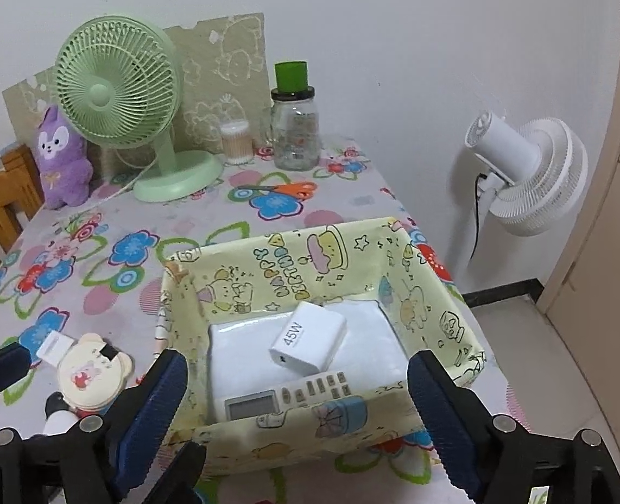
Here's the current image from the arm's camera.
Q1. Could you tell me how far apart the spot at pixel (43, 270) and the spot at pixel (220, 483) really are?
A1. 16.8 inches

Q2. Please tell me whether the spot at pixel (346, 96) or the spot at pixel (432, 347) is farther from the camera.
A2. The spot at pixel (346, 96)

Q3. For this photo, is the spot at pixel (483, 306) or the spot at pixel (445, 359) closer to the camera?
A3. The spot at pixel (445, 359)

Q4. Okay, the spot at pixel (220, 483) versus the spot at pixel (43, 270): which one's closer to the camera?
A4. The spot at pixel (220, 483)

